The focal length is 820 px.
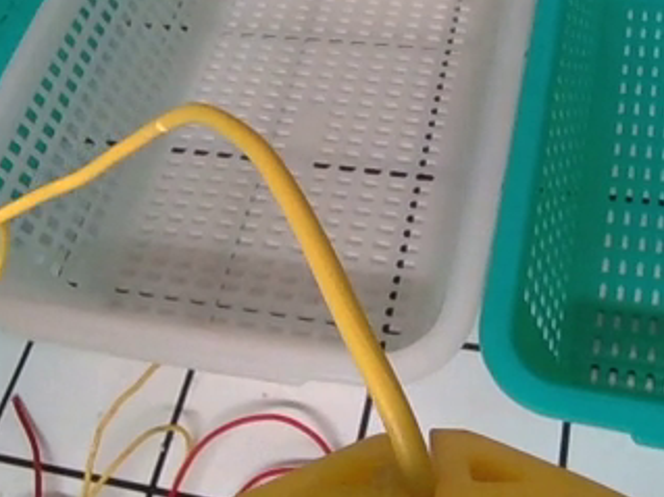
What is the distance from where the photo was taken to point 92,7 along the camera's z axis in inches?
18.93

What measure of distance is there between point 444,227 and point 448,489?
389 millimetres

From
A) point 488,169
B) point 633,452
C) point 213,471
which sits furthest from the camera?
point 213,471

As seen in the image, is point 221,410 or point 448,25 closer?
point 221,410

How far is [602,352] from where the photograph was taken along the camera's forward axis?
41.4cm

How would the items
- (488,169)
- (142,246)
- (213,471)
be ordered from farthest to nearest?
(142,246) → (213,471) → (488,169)

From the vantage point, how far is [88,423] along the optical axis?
0.457m

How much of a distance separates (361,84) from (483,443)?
0.453 m

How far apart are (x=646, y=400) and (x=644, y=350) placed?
118 mm

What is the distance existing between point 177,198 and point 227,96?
0.079 metres

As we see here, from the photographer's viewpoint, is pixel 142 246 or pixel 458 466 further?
pixel 142 246

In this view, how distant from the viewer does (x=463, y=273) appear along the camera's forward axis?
0.339 metres

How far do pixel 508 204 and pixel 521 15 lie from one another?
0.361ft

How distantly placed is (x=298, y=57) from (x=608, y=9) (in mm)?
205

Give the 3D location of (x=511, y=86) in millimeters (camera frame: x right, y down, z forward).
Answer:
(84, -76, 376)

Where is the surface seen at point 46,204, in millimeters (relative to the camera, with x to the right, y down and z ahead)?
(-153, -24, 455)

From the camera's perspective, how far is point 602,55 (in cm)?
49.5

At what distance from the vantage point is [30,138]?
44.6 centimetres

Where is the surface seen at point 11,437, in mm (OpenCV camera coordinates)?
(-169, 100, 461)

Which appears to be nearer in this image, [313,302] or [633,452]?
[633,452]

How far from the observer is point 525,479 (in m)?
0.078

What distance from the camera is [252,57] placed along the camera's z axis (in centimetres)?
55.0

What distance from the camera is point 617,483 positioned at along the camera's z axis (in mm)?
388
